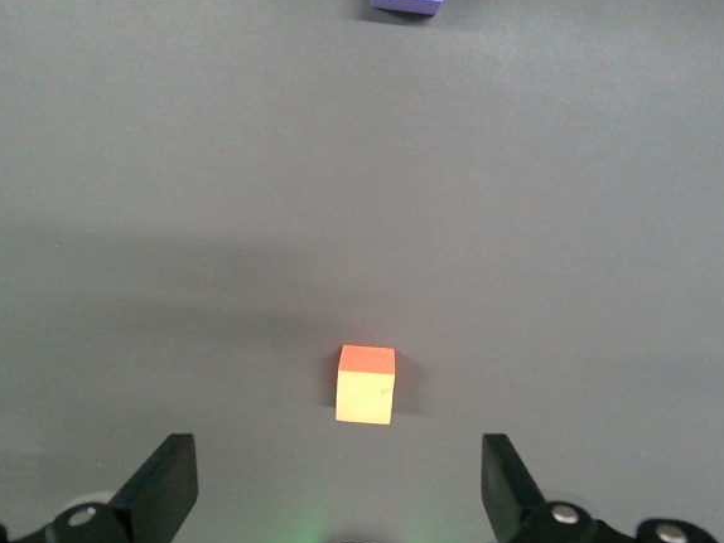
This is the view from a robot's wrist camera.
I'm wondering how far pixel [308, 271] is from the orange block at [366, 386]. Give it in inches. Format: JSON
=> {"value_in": 5.5}
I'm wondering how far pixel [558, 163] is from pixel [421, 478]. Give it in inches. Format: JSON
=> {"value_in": 16.3}
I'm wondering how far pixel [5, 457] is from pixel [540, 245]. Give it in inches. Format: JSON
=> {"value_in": 28.7}
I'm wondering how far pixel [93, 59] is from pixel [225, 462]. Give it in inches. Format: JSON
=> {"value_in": 19.3}
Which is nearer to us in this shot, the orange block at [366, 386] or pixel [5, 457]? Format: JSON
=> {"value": "orange block at [366, 386]"}
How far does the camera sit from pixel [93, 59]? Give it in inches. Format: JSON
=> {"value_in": 19.2}
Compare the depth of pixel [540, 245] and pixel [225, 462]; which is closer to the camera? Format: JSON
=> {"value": "pixel [540, 245]"}
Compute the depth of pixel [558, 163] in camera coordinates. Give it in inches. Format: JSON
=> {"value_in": 19.6}
